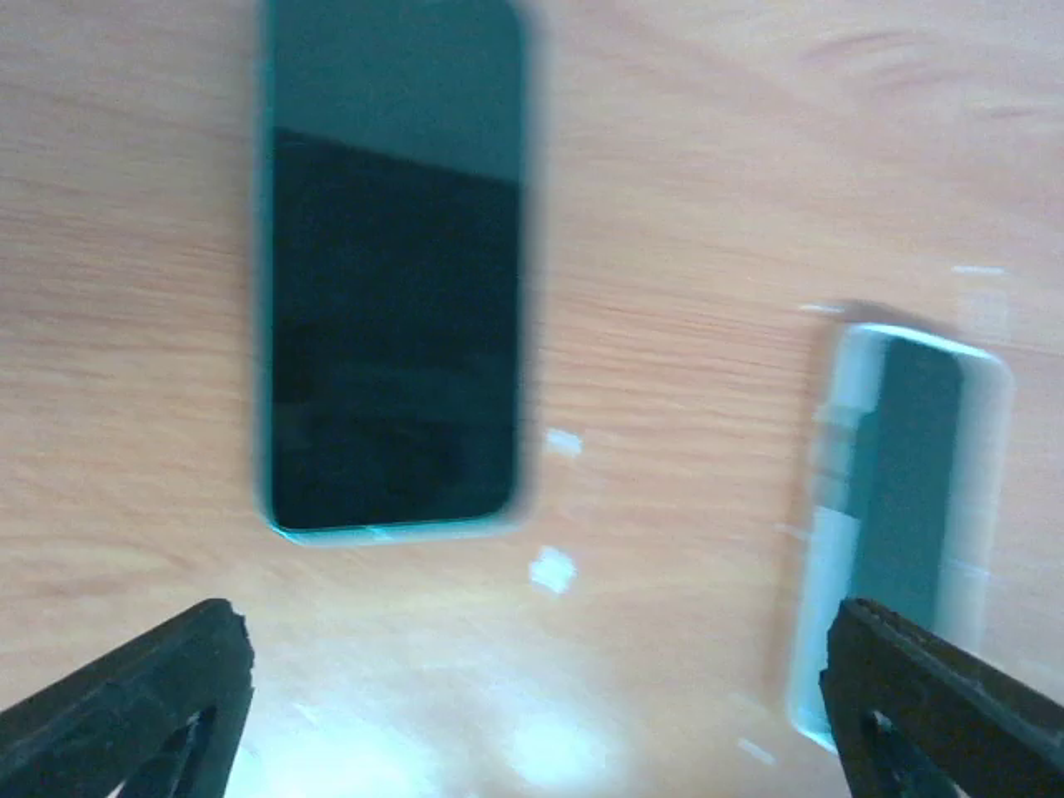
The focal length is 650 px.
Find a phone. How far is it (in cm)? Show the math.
Location: (393, 170)
Opposite edges: (256, 270), (526, 270)
Apparent size = 526 - 256 = 270 px
Real size ~ 7.8 cm
Depth = focal length * real size / apparent size = 650 * 7.8 / 270 = 18.8 cm
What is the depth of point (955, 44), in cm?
29.1
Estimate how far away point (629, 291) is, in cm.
21.9
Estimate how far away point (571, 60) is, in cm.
20.9
